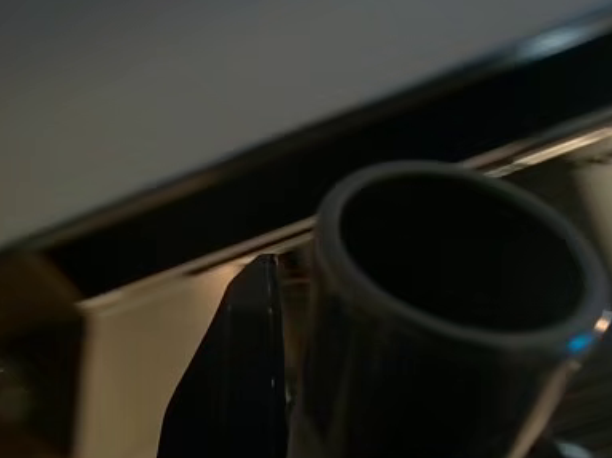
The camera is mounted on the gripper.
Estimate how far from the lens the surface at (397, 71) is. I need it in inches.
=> 10.1in.
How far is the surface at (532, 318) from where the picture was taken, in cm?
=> 6.7cm.
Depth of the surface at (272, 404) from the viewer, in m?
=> 0.071m.
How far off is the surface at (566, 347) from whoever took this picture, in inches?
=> 2.1in.
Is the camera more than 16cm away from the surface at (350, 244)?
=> No.
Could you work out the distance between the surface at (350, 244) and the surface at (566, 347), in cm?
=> 2.2cm.
